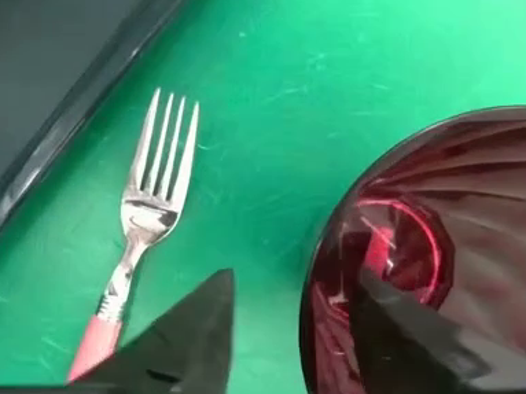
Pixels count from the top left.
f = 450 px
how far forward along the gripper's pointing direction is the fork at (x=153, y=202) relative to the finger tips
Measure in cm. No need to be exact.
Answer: It's 9 cm.
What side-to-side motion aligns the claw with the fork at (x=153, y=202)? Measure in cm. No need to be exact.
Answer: 6 cm to the left.
